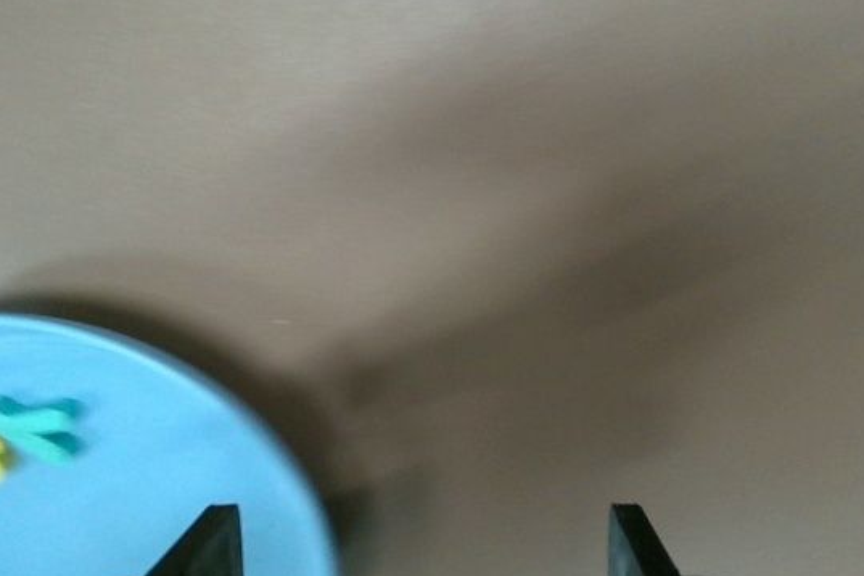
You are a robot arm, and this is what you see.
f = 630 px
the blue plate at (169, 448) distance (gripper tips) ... 11.2 cm.
